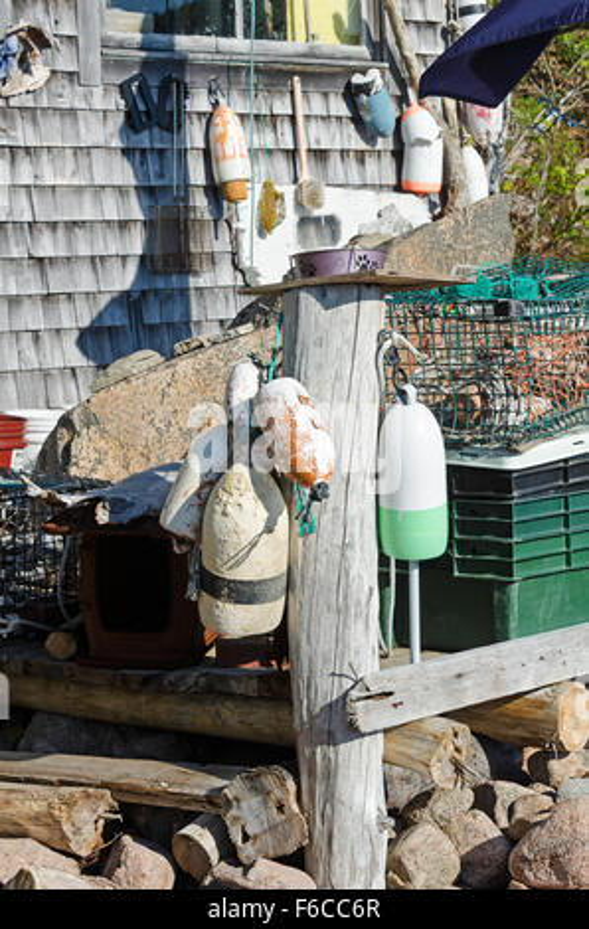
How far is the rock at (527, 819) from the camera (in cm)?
378.3
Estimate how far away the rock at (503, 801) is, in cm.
391.4
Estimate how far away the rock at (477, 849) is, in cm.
371.1
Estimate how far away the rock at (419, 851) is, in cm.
354.1
